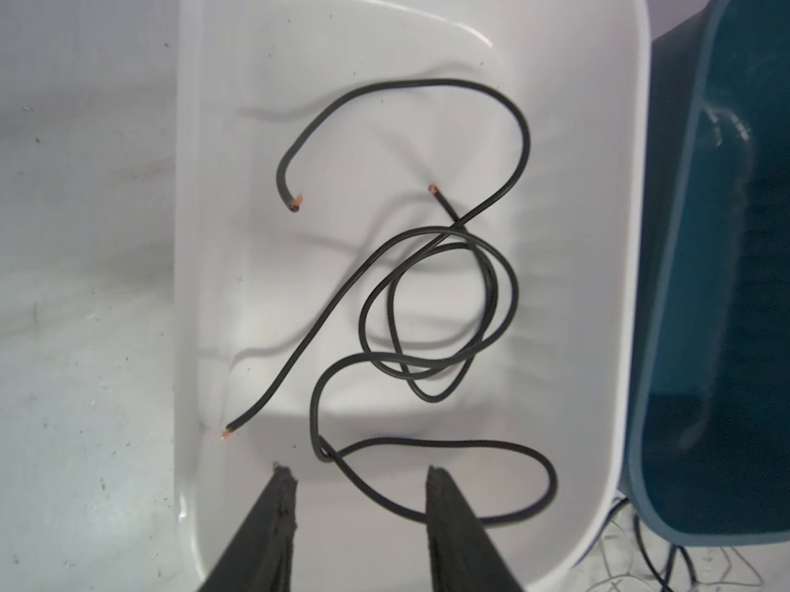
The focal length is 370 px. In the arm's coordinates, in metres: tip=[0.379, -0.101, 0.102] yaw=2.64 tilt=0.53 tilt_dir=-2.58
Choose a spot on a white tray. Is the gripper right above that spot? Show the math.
White tray: pixel (248, 45)
Spot straight below the gripper: (313, 394)
Gap right in the picture ≈ -0.028 m
Gap up in the picture ≈ 0.141 m
Picture right, in the arm's axes = (cos(yaw), sin(yaw)) = (cos(2.64), sin(2.64)) = (-0.877, 0.481)
Picture up, in the arm's axes = (-sin(yaw), cos(yaw)) = (-0.481, -0.877)
Move = gap right × picture right + gap up × picture up = -0.028 × (-0.877, 0.481) + 0.141 × (-0.481, -0.877) = (-0.043, -0.137) m
New position = tip + move = (0.379, -0.101) + (-0.043, -0.137) = (0.336, -0.238) m
Distance to move = √((-0.043)² + (-0.137)²) = 0.144 m
Lined up (within 0.02 m)? 0.144 ≥ 0.02, so no
